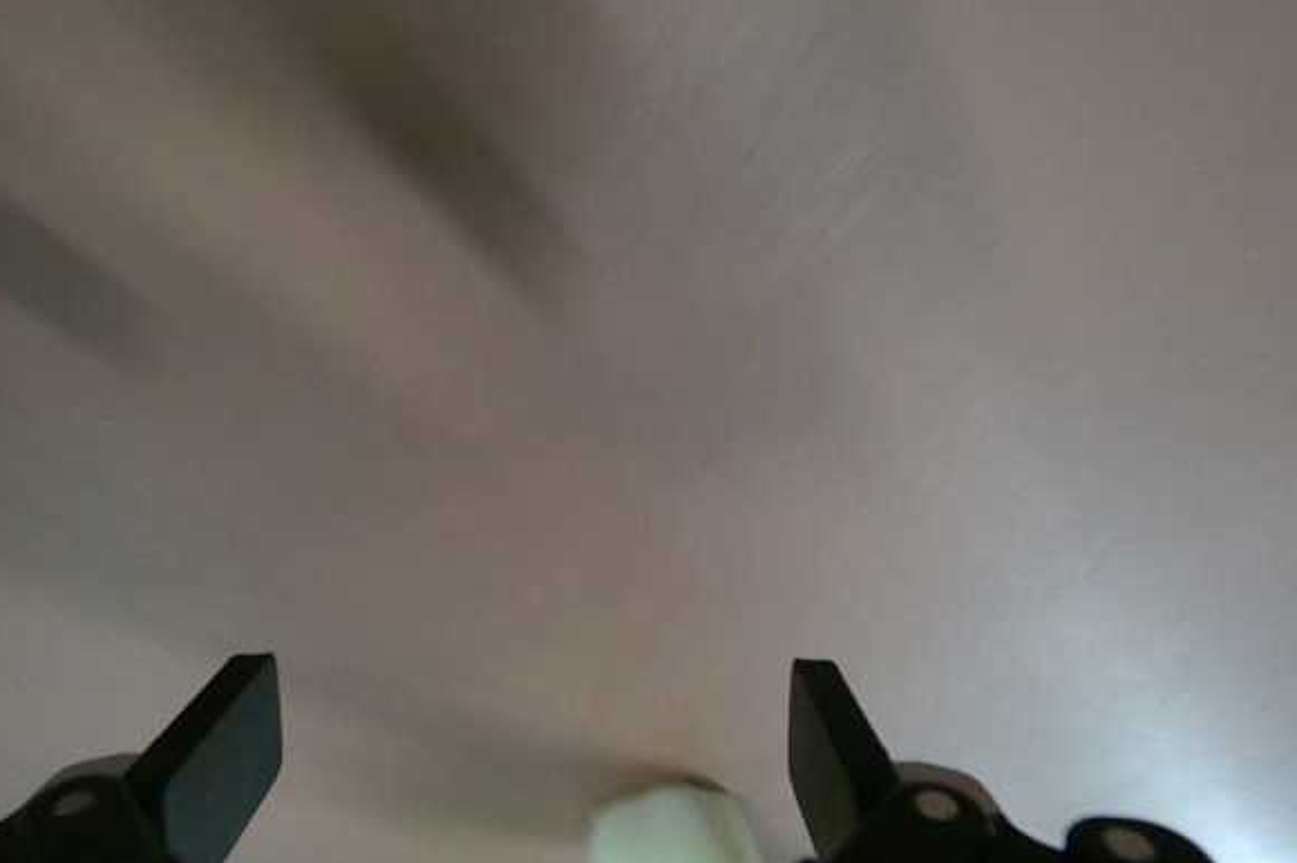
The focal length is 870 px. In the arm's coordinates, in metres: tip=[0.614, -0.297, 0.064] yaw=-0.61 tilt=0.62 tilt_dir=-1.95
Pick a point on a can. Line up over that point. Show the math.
Can: pixel (676, 848)
Going straight down, the gripper lands at: (498, 448)
Offset right in the picture ≈ 0.052 m
Offset up in the picture ≈ -0.210 m
Picture right, in the arm's axes = (cos(yaw), sin(yaw)) = (cos(-0.61), sin(-0.61)) = (0.820, -0.573)
Picture up, in the arm's axes = (-sin(yaw), cos(yaw)) = (0.573, 0.820)
Move = offset right × picture right + offset up × picture up = 0.052 × (0.820, -0.573) + (-0.210) × (0.573, 0.820) = (-0.078, -0.202) m
Target = tip + move = (0.614, -0.297) + (-0.078, -0.202) = (0.536, -0.499) m
Length of the move = √((-0.078)² + (-0.202)²) = 0.217 m
Lined up before moving (within 0.02 m)? 0.217 ≥ 0.02, so no
